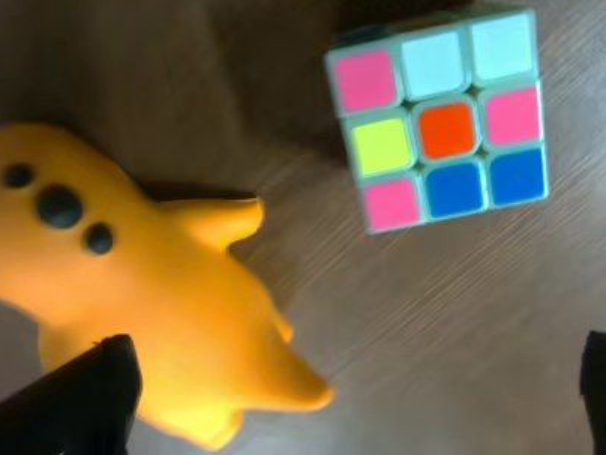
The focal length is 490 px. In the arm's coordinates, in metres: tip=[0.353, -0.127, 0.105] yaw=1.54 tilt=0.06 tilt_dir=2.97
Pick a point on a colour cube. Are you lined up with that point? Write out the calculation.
Colour cube: pixel (434, 77)
Spot straight below the gripper: (347, 167)
Error right in the image: about 0.024 m
Error up in the image: about 0.046 m
Image right, in the arm's axes = (cos(yaw), sin(yaw)) = (cos(1.54), sin(1.54)) = (0.031, 1.000)
Image up, in the arm's axes = (-sin(yaw), cos(yaw)) = (-1.000, 0.031)
Move = error right * image right + error up * image up = 0.024 * (0.031, 1.000) + 0.046 * (-1.000, 0.031) = (-0.045, 0.025) m
Goal = tip + move = (0.353, -0.127) + (-0.045, 0.025) = (0.308, -0.102) m
Distance to move = sqrt((-0.045)^2 + 0.025^2) = 0.051 m
Lined up (within 0.02 m)? 0.051 >= 0.02, so no
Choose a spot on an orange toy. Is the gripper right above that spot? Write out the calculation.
Orange toy: pixel (47, 232)
Spot straight below the gripper: (347, 167)
Error right in the image: about -0.090 m
Error up in the image: about 0.001 m
Image right, in the arm's axes = (cos(yaw), sin(yaw)) = (cos(1.54), sin(1.54)) = (0.031, 1.000)
Image up, in the arm's axes = (-sin(yaw), cos(yaw)) = (-1.000, 0.031)
Move = error right * image right + error up * image up = -0.090 * (0.031, 1.000) + 0.001 * (-1.000, 0.031) = (-0.004, -0.090) m
Goal = tip + move = (0.353, -0.127) + (-0.004, -0.090) = (0.349, -0.217) m
Distance to move = sqrt((-0.004)^2 + (-0.090)^2) = 0.090 m
Lined up (within 0.02 m)? 0.090 >= 0.02, so no
